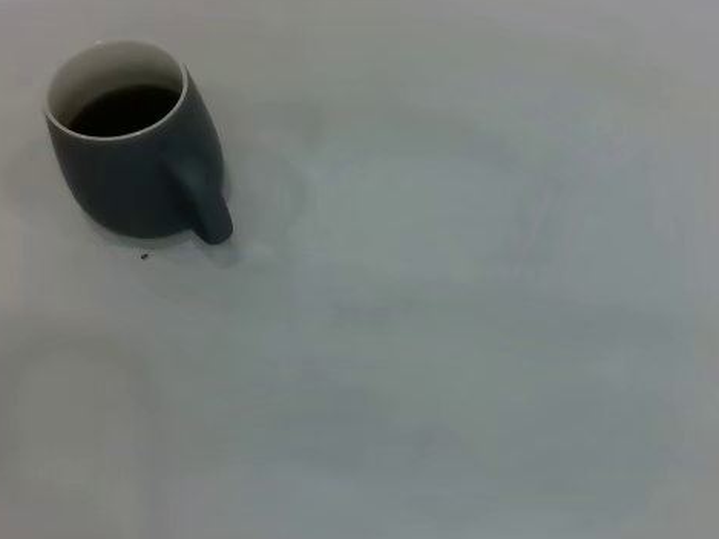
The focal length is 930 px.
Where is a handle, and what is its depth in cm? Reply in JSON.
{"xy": [190, 173], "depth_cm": 53.9}
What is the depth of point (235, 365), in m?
0.539
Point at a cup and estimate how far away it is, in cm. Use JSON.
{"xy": [135, 143], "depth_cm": 52.1}
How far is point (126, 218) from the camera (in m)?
0.568
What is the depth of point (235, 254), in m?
0.579
